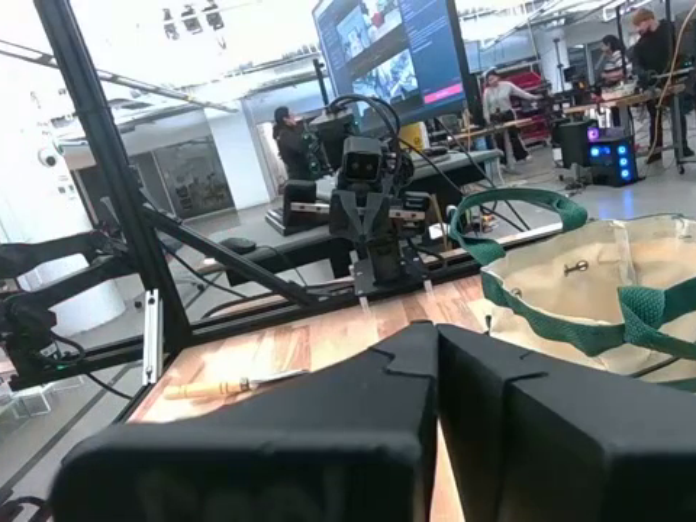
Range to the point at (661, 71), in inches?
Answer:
~152.3 in.
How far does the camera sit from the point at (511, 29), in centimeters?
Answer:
~487.1 cm.
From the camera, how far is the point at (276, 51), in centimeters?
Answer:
~468.0 cm.
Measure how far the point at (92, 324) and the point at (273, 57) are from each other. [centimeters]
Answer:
~292.7 cm.
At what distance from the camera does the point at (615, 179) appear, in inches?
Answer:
~169.2 in.
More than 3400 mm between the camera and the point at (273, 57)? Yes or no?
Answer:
Yes.
